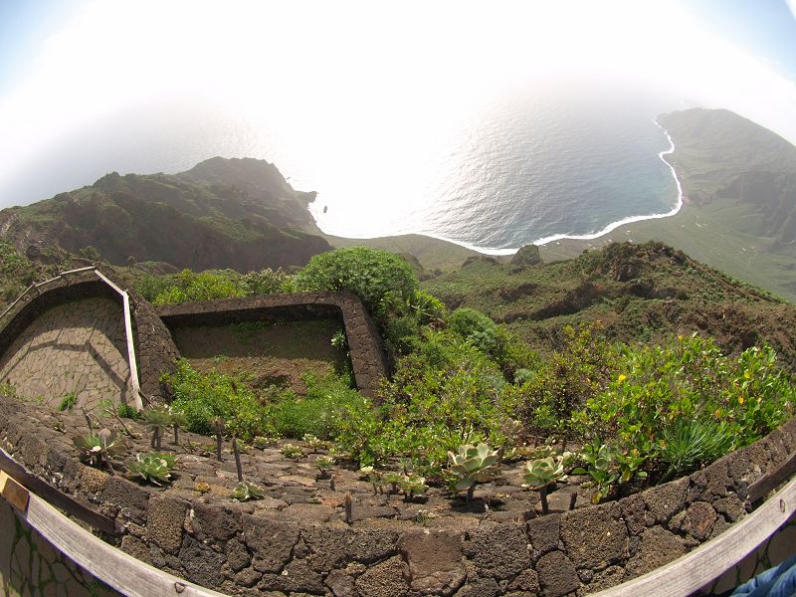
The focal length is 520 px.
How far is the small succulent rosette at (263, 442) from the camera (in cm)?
625.4
